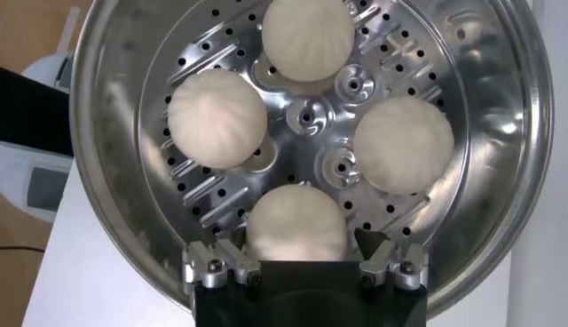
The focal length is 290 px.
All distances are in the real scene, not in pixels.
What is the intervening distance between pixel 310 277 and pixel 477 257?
101 mm

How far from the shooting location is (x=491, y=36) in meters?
0.20

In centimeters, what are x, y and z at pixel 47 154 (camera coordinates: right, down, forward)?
(-67.9, -3.0, 81.5)

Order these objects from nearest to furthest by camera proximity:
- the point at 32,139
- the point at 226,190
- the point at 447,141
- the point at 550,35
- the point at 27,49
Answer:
1. the point at 447,141
2. the point at 226,190
3. the point at 550,35
4. the point at 32,139
5. the point at 27,49

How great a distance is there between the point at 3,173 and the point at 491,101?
48.03 inches

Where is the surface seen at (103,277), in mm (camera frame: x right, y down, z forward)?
(-235, 144, 368)

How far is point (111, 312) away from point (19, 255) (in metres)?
1.06

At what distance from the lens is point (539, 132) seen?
173 mm

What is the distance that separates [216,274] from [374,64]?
0.21 metres

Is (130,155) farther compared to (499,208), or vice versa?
(130,155)

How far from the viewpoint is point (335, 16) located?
21.3 centimetres

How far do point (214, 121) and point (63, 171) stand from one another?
92.8 cm

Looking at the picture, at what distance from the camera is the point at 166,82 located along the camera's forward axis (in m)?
0.25

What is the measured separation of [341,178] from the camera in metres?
0.24

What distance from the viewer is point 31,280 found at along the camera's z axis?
41.88 inches

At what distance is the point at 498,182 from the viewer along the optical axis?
18.7 centimetres

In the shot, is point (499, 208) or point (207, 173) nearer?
point (499, 208)

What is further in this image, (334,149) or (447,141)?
(334,149)

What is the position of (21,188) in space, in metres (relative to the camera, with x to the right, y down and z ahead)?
(-0.807, 0.073, 0.875)

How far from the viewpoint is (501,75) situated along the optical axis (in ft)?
0.66

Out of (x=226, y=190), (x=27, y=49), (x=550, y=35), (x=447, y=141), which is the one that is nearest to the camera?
(x=447, y=141)

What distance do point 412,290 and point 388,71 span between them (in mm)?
182

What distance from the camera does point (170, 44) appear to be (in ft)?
0.83
